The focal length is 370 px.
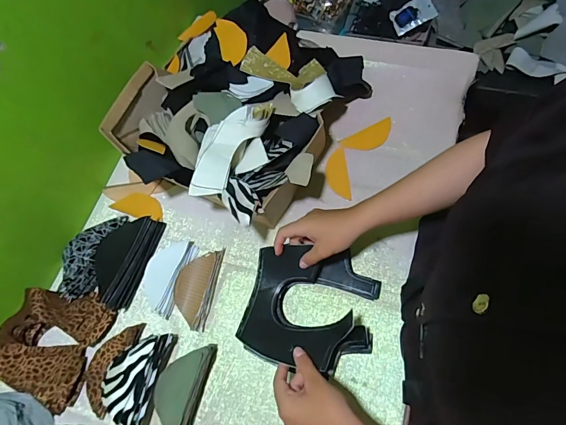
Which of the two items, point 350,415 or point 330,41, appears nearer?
point 350,415

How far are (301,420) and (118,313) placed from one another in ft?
1.16

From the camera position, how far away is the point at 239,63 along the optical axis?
0.65m

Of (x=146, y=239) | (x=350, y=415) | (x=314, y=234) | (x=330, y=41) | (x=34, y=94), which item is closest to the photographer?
(x=350, y=415)

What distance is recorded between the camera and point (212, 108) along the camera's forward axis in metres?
0.64

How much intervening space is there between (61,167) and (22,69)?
0.521 ft

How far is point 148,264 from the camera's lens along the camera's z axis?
0.64 metres

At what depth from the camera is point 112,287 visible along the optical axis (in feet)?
2.03

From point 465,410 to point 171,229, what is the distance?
54.5cm

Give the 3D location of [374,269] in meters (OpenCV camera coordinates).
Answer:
(0.148, 0.089, 0.580)

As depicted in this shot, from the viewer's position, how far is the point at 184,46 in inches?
31.68

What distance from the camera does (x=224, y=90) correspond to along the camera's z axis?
62.5 centimetres

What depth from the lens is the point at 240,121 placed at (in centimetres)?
59.2

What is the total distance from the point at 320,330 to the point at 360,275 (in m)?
0.12

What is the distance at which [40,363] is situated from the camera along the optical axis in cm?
61.0

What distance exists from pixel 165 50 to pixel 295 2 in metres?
0.37

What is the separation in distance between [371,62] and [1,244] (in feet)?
2.25

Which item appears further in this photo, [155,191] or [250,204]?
[155,191]

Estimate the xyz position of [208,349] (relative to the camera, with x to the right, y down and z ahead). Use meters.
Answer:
(-0.102, 0.194, 0.562)

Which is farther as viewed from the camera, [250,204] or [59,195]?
[59,195]

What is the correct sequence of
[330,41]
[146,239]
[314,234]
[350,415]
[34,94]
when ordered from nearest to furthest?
[350,415] < [314,234] < [34,94] < [146,239] < [330,41]

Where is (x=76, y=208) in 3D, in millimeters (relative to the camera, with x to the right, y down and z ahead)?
(-349, -9, 687)

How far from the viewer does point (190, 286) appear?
0.62m
